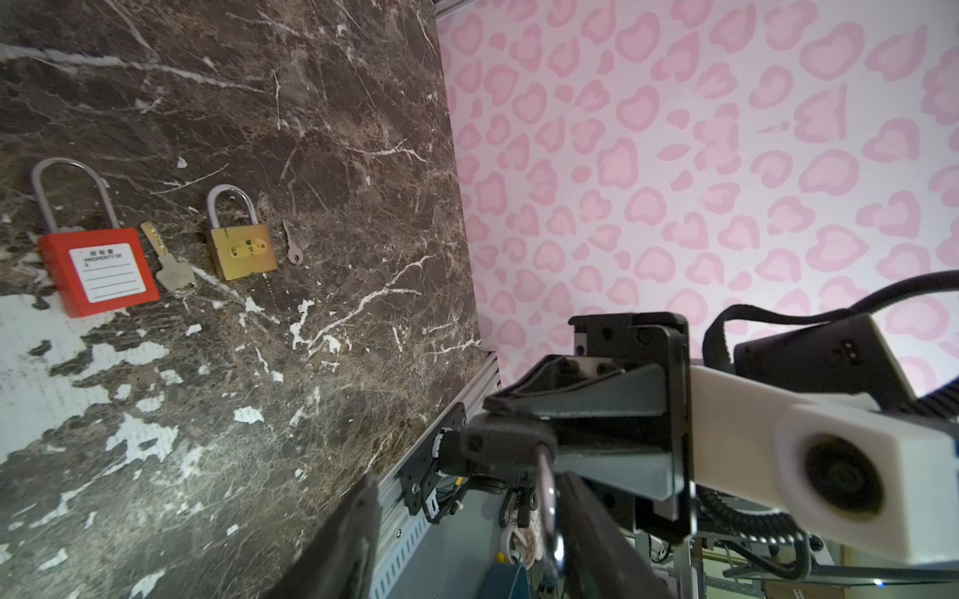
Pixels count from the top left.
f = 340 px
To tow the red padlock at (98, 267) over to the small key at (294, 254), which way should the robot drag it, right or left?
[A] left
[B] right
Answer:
B
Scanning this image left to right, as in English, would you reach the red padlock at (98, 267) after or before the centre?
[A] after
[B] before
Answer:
B
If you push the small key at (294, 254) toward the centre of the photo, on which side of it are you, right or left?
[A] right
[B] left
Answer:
B
